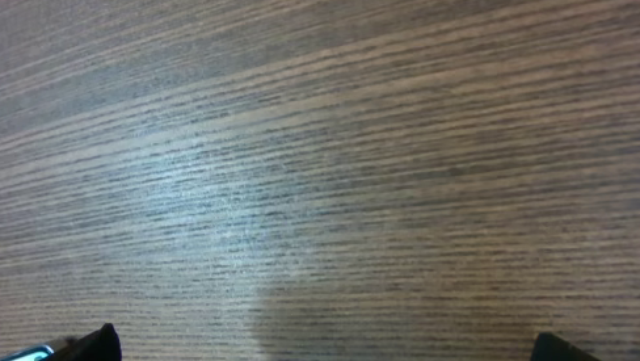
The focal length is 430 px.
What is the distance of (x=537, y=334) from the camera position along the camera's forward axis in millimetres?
98

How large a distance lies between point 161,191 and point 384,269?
0.077 meters

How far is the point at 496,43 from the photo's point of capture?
106mm

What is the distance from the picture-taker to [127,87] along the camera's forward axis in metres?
0.148

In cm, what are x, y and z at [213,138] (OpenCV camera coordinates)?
(-3.3, -1.3, 13.4)

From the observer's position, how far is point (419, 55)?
113mm

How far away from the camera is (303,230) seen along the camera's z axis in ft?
0.396

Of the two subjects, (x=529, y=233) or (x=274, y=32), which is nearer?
(x=529, y=233)

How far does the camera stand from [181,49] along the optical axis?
0.460ft

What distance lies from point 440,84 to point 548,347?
66mm

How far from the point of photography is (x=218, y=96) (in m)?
0.134

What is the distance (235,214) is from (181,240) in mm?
21

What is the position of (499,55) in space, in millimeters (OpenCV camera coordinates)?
(44, -31, 106)

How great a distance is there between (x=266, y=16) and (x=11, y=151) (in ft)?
0.385

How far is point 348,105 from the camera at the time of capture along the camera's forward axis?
11.9 cm

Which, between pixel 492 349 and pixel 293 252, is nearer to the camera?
pixel 492 349

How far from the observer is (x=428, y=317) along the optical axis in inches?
4.21

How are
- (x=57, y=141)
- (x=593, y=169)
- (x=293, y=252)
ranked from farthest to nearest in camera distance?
(x=57, y=141) > (x=293, y=252) > (x=593, y=169)

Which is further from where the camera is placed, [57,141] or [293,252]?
[57,141]

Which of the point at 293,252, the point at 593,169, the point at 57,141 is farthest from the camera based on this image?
the point at 57,141

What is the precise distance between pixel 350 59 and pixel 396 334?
0.075m

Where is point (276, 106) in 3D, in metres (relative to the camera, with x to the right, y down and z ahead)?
(-0.013, -0.022, 0.127)

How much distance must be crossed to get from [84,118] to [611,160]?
163 mm
